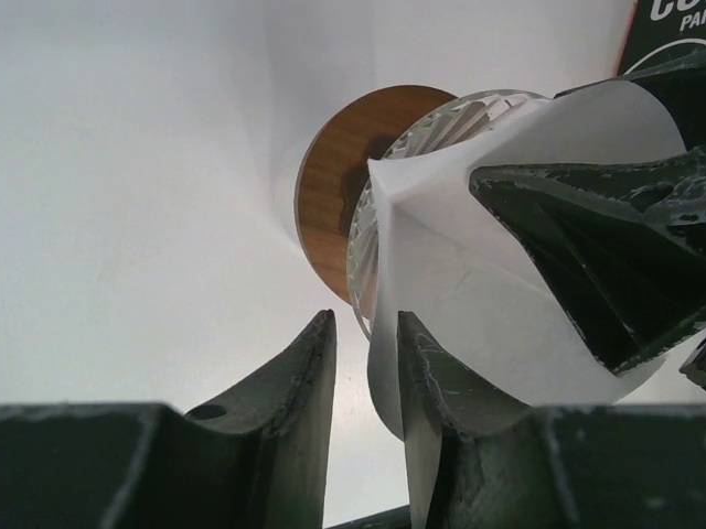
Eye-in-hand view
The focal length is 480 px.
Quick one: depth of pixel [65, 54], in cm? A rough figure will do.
28
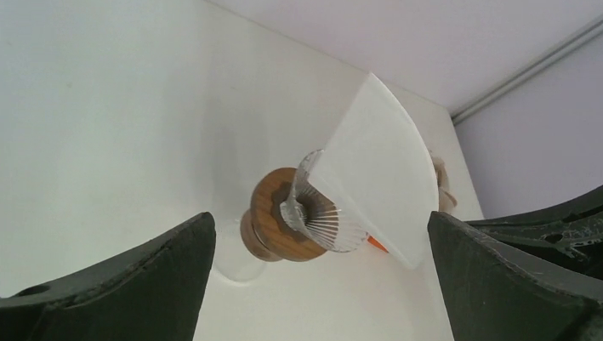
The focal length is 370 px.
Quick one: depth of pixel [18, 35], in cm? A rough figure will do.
45
